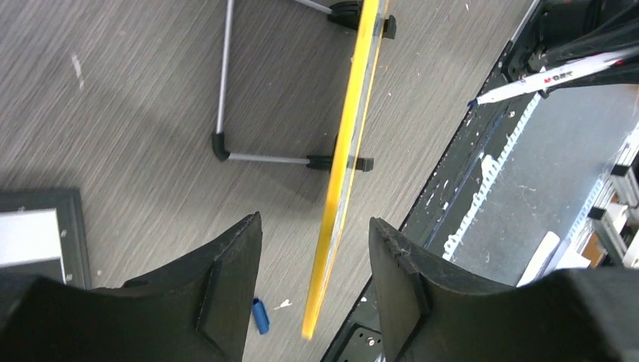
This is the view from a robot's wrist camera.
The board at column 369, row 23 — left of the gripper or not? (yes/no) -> no
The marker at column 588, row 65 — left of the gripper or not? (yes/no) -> no
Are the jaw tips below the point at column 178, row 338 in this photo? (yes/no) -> no
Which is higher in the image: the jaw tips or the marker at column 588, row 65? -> the marker at column 588, row 65
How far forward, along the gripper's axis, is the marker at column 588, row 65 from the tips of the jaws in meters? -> around 0.095 m
